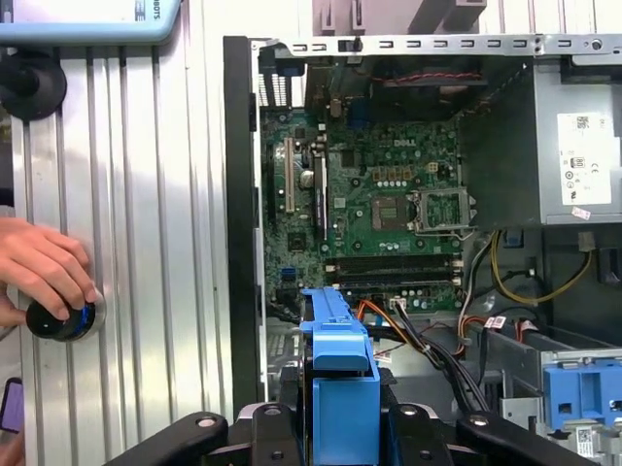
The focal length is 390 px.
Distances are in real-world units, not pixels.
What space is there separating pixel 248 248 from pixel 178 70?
0.30 m

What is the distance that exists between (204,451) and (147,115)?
0.46 meters

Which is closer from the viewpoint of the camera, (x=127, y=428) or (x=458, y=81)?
(x=458, y=81)

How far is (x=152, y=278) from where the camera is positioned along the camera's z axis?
0.47 meters

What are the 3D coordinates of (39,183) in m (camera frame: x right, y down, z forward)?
(-0.327, -0.065, 0.463)

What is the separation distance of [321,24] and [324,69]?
6.02 inches

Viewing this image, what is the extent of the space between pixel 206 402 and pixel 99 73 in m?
0.42

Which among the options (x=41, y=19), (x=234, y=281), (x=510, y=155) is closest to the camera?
(x=234, y=281)

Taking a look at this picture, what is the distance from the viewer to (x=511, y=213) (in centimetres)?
36.4

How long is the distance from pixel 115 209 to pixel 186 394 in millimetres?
241

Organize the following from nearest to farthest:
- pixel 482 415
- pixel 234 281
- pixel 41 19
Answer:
pixel 482 415 → pixel 234 281 → pixel 41 19

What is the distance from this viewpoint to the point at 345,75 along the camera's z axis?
34.7 centimetres

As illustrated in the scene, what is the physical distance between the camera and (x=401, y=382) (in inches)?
18.23

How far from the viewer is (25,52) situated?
0.46 metres

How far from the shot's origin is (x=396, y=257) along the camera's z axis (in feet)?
1.49

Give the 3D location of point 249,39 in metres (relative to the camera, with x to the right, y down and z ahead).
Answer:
(-0.047, -0.157, 0.304)

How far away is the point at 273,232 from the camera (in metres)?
0.45

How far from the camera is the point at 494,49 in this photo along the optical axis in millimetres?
307

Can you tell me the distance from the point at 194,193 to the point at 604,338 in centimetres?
46.0

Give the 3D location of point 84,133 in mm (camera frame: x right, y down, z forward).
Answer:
(-275, -127, 467)

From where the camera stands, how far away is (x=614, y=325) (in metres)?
0.35

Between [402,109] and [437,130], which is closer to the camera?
[402,109]

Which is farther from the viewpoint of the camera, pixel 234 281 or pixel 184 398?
pixel 184 398
